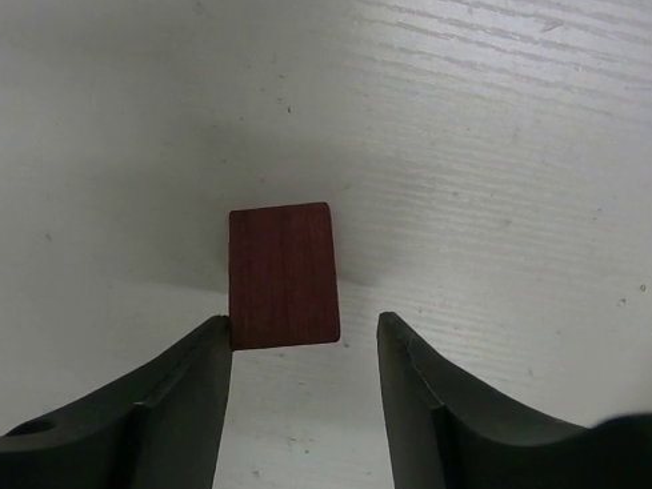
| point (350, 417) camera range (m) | 0.180 |
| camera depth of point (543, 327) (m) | 0.168 |
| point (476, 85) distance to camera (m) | 0.140 |
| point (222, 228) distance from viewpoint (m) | 0.153 |
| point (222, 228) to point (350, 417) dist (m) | 0.080 |
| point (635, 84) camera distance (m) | 0.141 |
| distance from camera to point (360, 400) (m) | 0.178 |
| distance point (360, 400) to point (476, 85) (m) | 0.106 |
